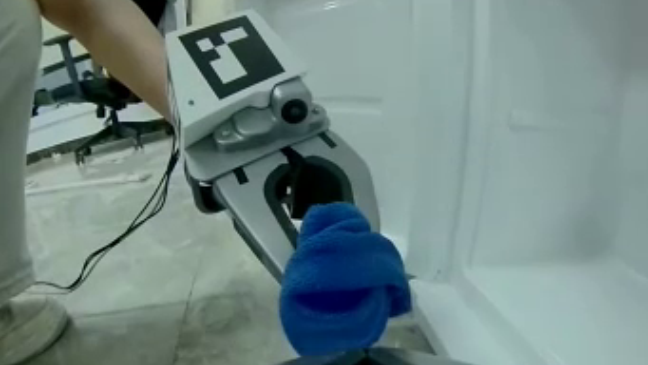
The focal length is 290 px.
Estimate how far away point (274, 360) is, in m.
0.27
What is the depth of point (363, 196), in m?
0.20
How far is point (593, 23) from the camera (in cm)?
18.1
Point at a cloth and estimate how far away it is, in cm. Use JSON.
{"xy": [343, 282], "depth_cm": 12.2}
